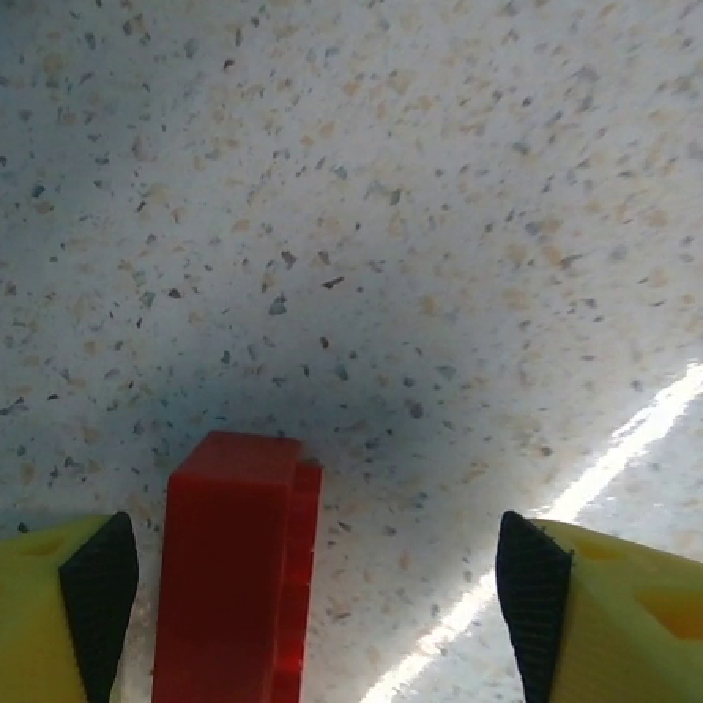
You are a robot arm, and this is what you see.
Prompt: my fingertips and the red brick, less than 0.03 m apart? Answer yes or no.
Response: Yes.

